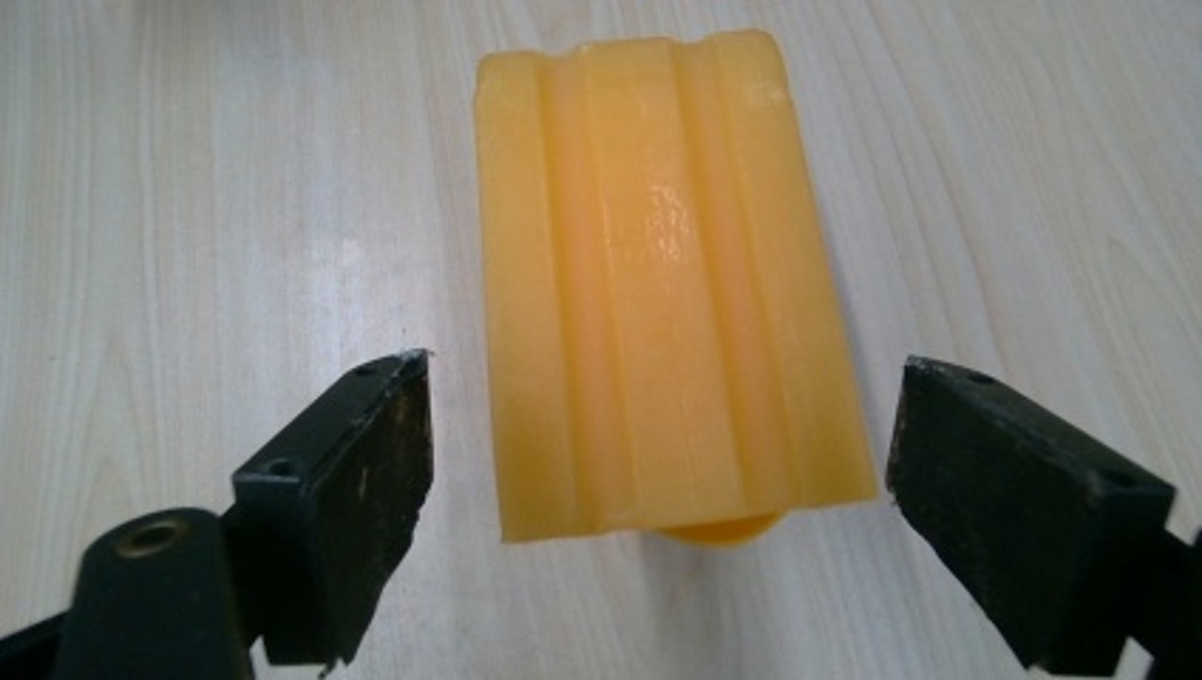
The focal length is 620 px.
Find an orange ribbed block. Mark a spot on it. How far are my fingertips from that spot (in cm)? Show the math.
Where the fingertips would meet: at (648, 387), depth ≈ 11.2 cm
Orange ribbed block: at (678, 417), depth ≈ 11.9 cm
Ahead = object depth - fingertip depth = 11.9 - 11.2 = 0.7 cm
Right of the fingertips ≈ 0.6 cm
Down from the fingertips ≈ 0.6 cm
Distance = √(ahead² + right² + down²) = √(0.7² + 0.6² + 0.6²) = 1.1 cm
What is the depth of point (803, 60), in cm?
23.7
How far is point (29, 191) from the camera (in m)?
0.231
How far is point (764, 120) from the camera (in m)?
0.133
